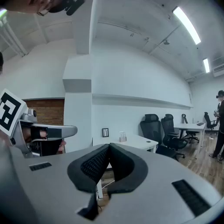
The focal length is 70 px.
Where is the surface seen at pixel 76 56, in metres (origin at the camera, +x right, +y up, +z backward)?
(-0.571, 0.883, -0.794)

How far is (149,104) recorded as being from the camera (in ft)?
4.799

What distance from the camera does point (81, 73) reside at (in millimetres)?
794

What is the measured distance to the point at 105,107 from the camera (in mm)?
1194

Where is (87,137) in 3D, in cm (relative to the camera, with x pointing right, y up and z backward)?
(-35.3, -36.3, -88.3)

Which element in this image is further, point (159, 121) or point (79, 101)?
point (159, 121)

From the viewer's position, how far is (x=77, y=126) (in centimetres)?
86.6

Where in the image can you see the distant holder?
(122, 136)

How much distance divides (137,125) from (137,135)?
25.6 centimetres

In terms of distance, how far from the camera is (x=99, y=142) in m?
0.840

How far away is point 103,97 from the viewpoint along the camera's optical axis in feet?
3.944

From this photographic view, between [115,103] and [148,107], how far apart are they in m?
0.814

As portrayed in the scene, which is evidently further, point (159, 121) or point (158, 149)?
point (159, 121)

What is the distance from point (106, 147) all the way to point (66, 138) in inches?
40.02

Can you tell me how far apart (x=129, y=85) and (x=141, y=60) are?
0.941m

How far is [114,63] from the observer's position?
1148 millimetres

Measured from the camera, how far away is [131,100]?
1.342m

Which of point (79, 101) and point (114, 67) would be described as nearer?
point (79, 101)
